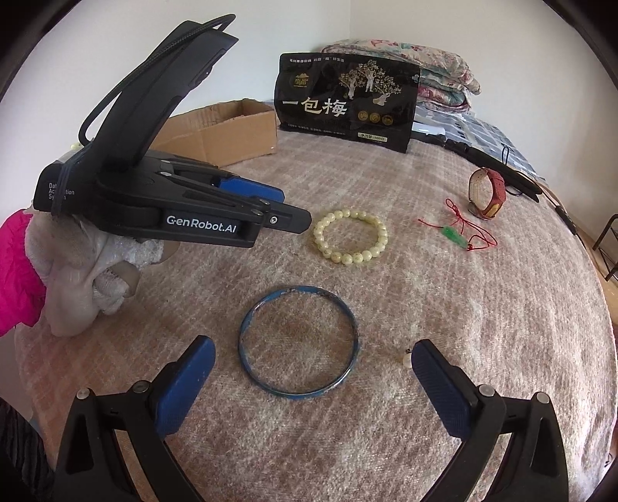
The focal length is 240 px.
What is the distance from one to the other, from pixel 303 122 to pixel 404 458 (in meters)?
0.441

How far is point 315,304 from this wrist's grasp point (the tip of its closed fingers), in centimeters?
2.3

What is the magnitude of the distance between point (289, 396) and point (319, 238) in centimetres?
11.4

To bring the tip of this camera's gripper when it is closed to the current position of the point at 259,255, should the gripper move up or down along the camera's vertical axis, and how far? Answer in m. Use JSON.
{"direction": "up", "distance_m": 0.046}

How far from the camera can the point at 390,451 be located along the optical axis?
8.9cm

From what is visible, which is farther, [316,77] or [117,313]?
[316,77]

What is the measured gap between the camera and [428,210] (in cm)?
21.6

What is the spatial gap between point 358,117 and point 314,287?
1.001ft

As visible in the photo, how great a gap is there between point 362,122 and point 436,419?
1.243ft

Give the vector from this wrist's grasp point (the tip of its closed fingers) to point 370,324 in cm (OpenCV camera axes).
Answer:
(3.5, -0.3, 0.9)

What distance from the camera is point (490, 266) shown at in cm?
16.8

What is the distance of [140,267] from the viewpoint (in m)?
0.111

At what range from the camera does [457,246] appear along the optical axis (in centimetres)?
18.2

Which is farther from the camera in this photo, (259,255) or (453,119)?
(453,119)

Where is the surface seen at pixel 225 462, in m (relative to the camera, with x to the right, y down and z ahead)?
(-0.043, 0.098, 0.084)

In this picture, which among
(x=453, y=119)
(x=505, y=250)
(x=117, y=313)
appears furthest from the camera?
(x=453, y=119)

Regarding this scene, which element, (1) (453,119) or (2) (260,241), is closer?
(2) (260,241)

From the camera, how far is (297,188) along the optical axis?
0.235 meters

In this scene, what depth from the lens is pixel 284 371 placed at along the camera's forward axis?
0.395ft

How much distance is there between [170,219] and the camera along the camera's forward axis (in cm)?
8.5

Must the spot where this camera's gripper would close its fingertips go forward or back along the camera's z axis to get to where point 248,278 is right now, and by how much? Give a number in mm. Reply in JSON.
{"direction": "forward", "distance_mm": 30}

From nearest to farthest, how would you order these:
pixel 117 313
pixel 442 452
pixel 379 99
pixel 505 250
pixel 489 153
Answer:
pixel 442 452 → pixel 117 313 → pixel 505 250 → pixel 379 99 → pixel 489 153

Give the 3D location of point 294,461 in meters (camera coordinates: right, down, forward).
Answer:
(-0.008, 0.094, 0.087)

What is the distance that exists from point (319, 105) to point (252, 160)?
0.514 ft

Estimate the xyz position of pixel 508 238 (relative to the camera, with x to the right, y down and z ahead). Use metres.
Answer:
(0.217, -0.033, 0.192)

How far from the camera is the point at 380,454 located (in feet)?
0.289

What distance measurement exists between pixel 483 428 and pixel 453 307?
112mm
